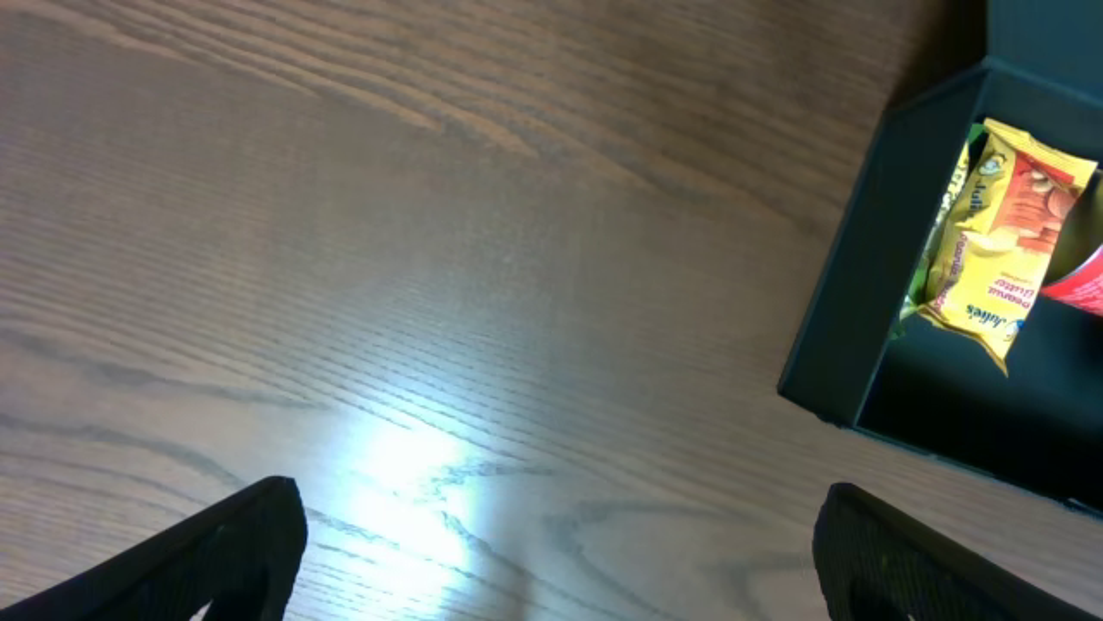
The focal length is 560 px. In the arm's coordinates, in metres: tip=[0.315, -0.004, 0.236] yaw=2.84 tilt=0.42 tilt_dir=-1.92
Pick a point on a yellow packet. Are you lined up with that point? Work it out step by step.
Yellow packet: pixel (1028, 180)
Going straight down, the gripper lands at: (544, 351)
Offset right in the image ≈ 0.239 m
Offset up in the image ≈ 0.095 m
Image right, in the arm's axes = (cos(yaw), sin(yaw)) = (cos(2.84), sin(2.84)) = (-0.955, 0.297)
Image up, in the arm's axes = (-sin(yaw), cos(yaw)) = (-0.297, -0.955)
Move = offset right × image right + offset up × image up = 0.239 × (-0.955, 0.297) + 0.095 × (-0.297, -0.955) = (-0.256, -0.020) m
New position = tip + move = (0.315, -0.004) + (-0.256, -0.020) = (0.059, -0.024) m
Length of the move = √((-0.256)² + (-0.020)²) = 0.257 m
Lined up (within 0.02 m)? 0.257 ≥ 0.02, so no
